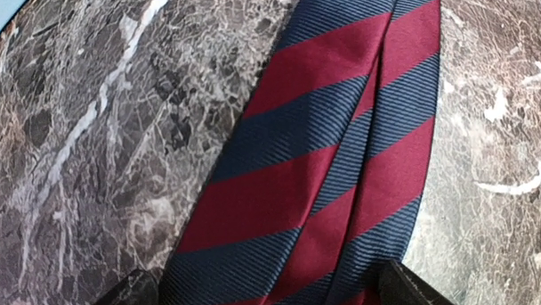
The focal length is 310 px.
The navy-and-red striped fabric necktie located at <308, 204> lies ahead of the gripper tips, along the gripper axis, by 1.3cm.
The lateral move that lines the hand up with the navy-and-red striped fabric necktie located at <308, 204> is 1.2cm to the right.
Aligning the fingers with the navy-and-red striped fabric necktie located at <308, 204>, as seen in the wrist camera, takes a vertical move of 2.5cm up.
